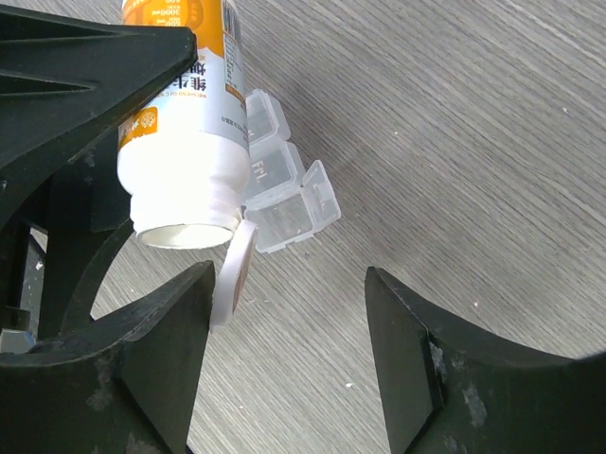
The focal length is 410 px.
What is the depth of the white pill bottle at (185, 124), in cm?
14.6
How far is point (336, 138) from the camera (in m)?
0.23
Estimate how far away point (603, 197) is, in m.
0.19
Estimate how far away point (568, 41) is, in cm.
18.8
